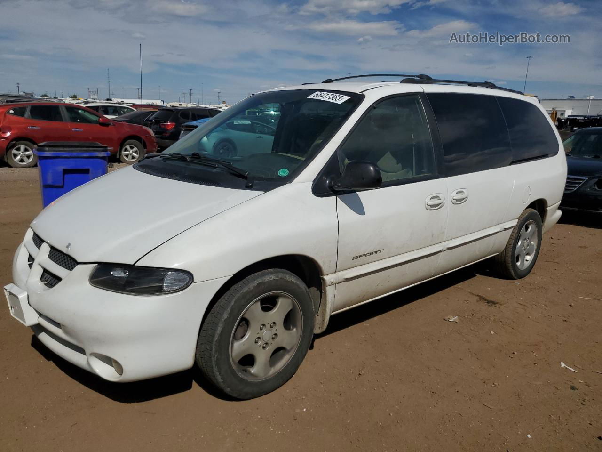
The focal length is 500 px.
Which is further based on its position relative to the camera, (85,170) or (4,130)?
(4,130)

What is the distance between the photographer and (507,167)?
177 inches

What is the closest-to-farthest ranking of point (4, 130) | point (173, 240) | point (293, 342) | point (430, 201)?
point (173, 240) → point (293, 342) → point (430, 201) → point (4, 130)

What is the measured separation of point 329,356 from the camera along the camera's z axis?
347 centimetres

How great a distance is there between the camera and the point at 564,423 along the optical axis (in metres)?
2.86

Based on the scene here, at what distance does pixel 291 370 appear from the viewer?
3.08m

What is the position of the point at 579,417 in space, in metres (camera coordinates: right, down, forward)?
(1.63, 1.12, 2.91)

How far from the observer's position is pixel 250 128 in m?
3.88

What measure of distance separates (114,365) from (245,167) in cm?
144

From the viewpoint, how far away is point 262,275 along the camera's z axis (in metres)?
2.80

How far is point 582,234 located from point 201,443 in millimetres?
6923

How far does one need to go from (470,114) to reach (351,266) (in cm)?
194

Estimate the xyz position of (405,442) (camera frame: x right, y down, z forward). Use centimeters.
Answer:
(56, 115, 266)

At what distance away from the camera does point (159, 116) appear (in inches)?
644

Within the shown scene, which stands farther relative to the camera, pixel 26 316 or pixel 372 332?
pixel 372 332

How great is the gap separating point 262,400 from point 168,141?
13540mm

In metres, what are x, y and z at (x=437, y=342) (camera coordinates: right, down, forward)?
(1.03, 0.88, 3.77)

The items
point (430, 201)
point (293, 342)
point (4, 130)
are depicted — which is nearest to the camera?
point (293, 342)

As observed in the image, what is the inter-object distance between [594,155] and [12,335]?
354 inches

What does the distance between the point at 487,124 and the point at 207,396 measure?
3.29 metres

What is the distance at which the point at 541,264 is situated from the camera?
5824 millimetres

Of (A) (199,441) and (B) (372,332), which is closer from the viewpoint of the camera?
(A) (199,441)

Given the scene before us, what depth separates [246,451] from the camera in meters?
2.52
